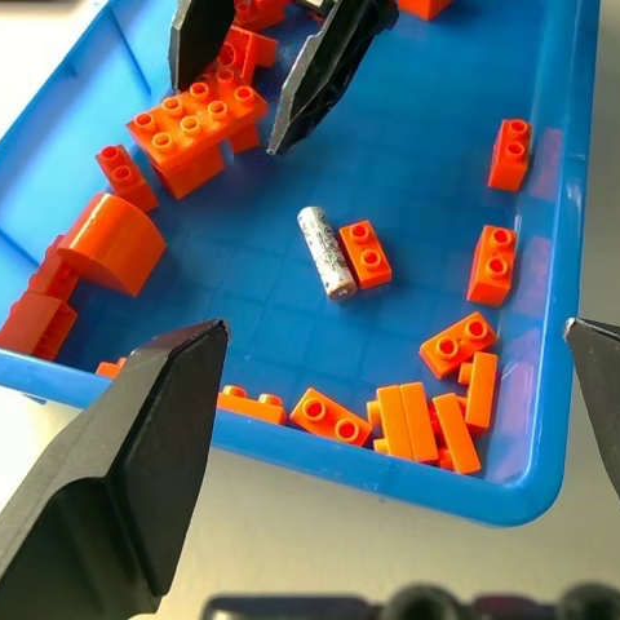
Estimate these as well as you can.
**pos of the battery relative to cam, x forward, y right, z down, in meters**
[0.218, -0.012, -0.023]

